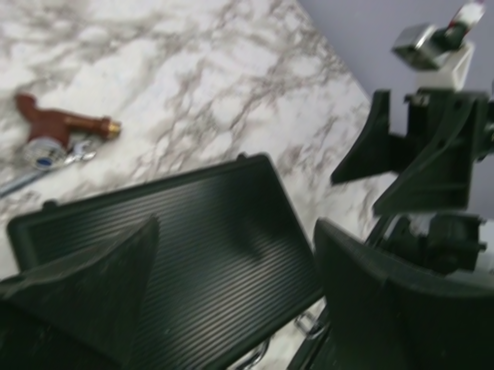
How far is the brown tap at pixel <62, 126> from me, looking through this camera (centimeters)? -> 32.2 cm
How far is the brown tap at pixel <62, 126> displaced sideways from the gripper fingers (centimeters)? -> left 19.5 cm
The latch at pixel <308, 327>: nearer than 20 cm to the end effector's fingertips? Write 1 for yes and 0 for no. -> 0
